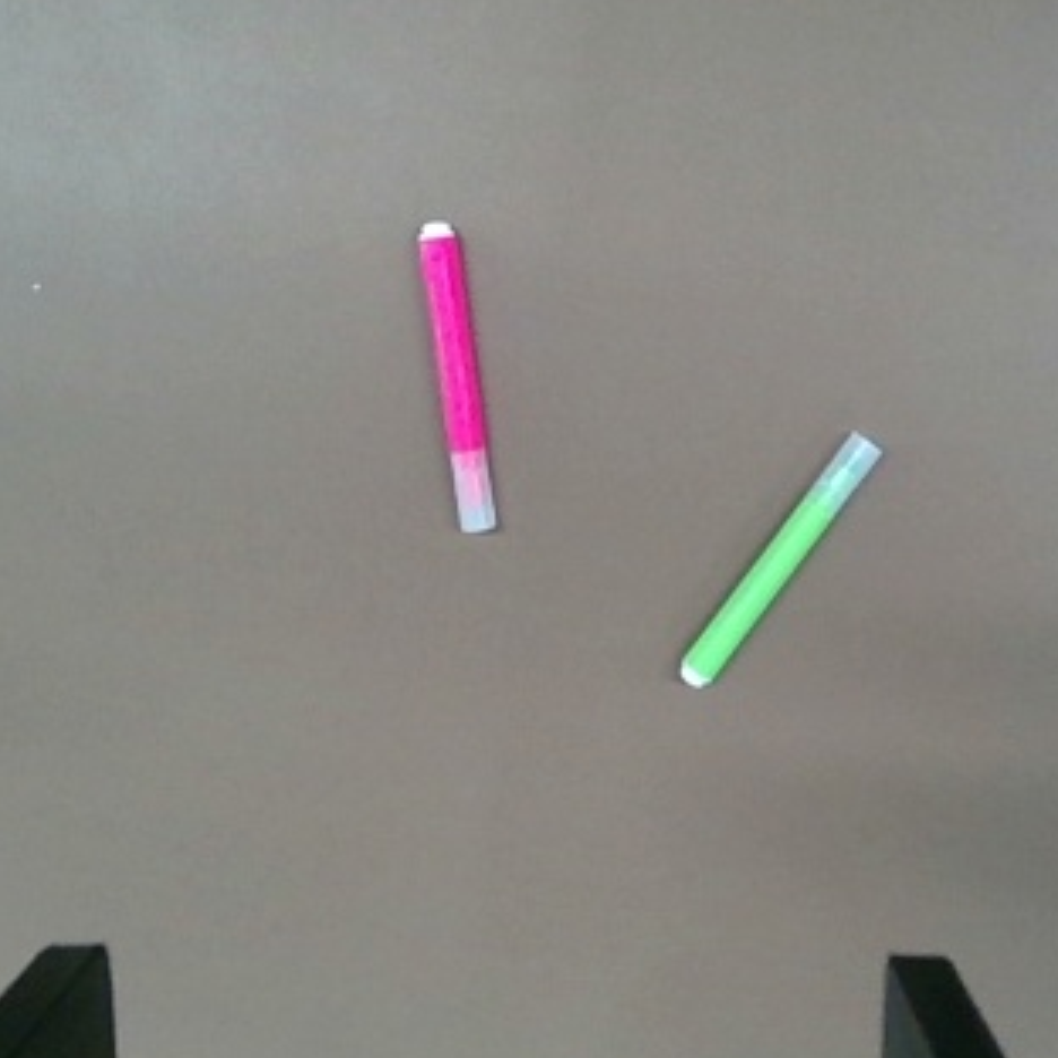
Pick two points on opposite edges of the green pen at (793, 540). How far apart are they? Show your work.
Physical size ≈ 13.2 cm
Opposite edges: (687, 683), (867, 441)
Apparent size = √((867 - 687)² + (683 - 441)²) = 302 px
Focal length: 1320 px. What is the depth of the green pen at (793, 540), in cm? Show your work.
Depth = focal length · physical size / apparent size = 1320 · 13.2 / 302 = 57.7 cm
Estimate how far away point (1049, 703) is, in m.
0.588
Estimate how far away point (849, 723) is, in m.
0.592
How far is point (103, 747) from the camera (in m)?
0.602
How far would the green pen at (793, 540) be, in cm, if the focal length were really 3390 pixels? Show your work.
Depth = focal length · physical size / apparent size = 3390 · 13.2 / 302 = 148.2 cm
